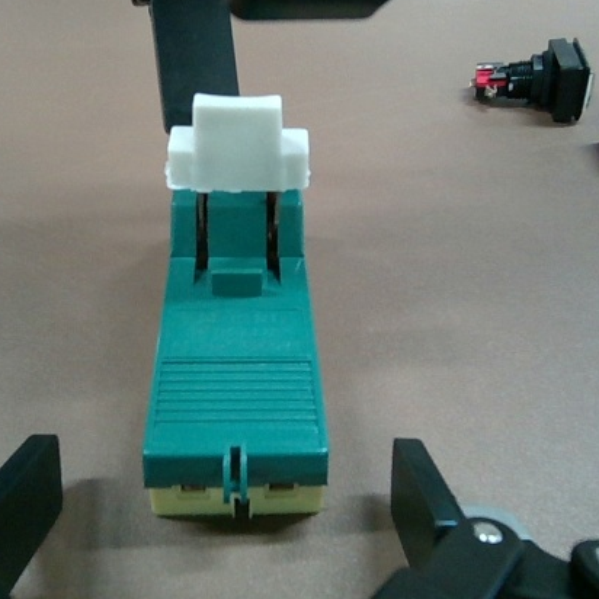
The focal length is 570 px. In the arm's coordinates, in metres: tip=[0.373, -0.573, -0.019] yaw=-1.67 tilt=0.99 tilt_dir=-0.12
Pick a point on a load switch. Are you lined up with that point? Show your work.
Load switch: pixel (237, 383)
Going straight down, the gripper lands at: (227, 470)
Error right in the image ~ 0.004 m
Error up in the image ~ 0.000 m
Image right, in the arm's axes = (cos(yaw), sin(yaw)) = (cos(-1.67), sin(-1.67)) = (-0.099, -0.995)
Image up, in the arm's axes = (-sin(yaw), cos(yaw)) = (0.995, -0.099)
Move = error right * image right + error up * image up = 0.004 * (-0.099, -0.995) + 0.000 * (0.995, -0.099) = (0.000, -0.004) m
Target = tip + move = (0.373, -0.573) + (0.000, -0.004) = (0.373, -0.577) m
Distance to move = sqrt(0.000**2 + (-0.004)**2) = 0.004 m
Lined up (within 0.02 m)? 0.004 < 0.02, so yes
